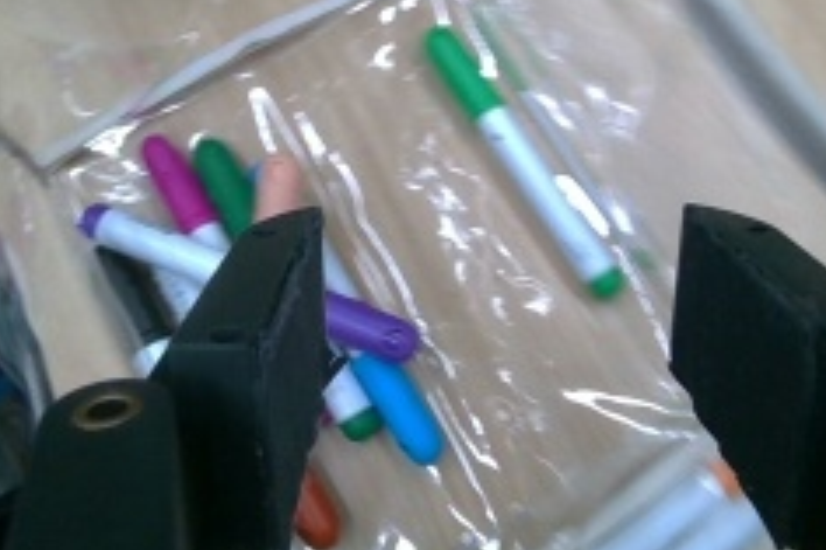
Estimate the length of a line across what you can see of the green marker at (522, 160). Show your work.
Physical size ≈ 13.3 cm
Opposite edges: (432, 29), (613, 291)
Size in the image = √((613 − 432)² + (291 − 29)²) = 318 px
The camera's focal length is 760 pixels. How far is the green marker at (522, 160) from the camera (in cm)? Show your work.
Depth = focal length × physical size ÷ size in the image = 760 × 13.3 ÷ 318 = 31.8 cm
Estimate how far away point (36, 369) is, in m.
0.295
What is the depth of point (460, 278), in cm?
30.8
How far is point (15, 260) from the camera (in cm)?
30.5
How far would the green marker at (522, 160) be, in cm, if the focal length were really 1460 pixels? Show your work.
Depth = focal length × physical size ÷ size in the image = 1460 × 13.3 ÷ 318 = 61.1 cm
